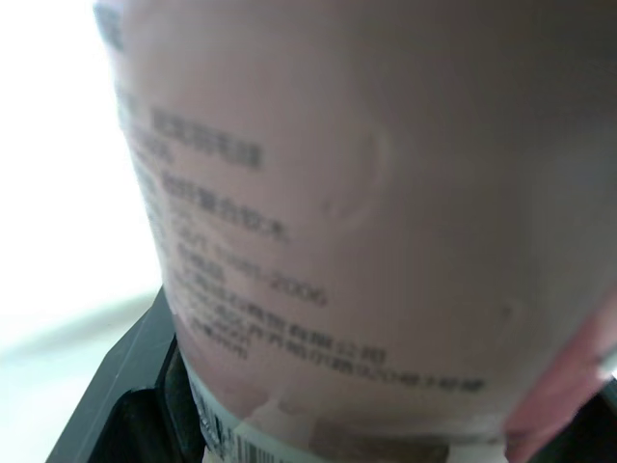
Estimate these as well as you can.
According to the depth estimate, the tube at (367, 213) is 0.047m from the camera.
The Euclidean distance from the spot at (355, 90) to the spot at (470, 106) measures 0.013m.
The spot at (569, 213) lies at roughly 0.045m from the camera.
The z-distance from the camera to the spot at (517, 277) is 0.048m.
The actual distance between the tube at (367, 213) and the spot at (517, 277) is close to 0.021m.
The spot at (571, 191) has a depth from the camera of 0.044m.
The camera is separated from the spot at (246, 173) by 0.049m.
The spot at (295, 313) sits 0.054m from the camera.
